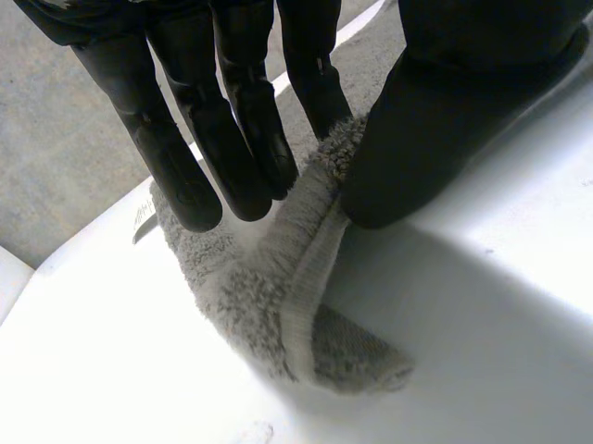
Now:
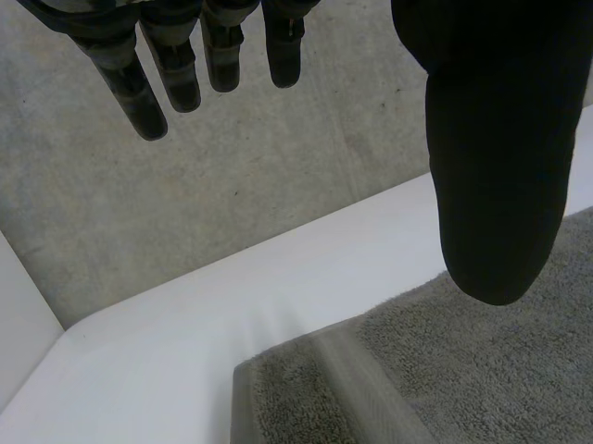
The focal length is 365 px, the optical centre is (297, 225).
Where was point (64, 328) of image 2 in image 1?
[34, 268]
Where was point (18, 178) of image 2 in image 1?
out of view
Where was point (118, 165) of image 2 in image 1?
[15, 83]
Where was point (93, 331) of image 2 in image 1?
[59, 261]
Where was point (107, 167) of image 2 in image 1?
[4, 89]
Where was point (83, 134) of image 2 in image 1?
out of view
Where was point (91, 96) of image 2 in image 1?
out of view
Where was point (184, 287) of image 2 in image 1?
[136, 196]
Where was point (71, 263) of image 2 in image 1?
[13, 203]
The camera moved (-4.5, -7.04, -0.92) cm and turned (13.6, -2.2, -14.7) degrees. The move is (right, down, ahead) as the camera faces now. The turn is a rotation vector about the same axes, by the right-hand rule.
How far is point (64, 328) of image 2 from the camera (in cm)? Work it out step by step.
In image 1: (34, 268)
Lens distortion: small
Without the rotation = (34, 268) rotated by (-13.6, 2.2, 14.7) degrees = (33, 288)
Shift in y = 288 - 328 = -40 px
Pixels from centre = 288 - 225 = 63 px
Depth = (focal length * move down - pixels from centre * move ahead) / shift = (365 * (-7.04) - 63 * (-0.92)) / (-40) = (-2569.6 - (-57.96)) / (-40) = -2511.64 / (-40) = 62.8 cm
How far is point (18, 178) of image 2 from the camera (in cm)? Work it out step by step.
In image 1: out of view, so can't triangulate
Depth by eye ≈ 55.7 cm
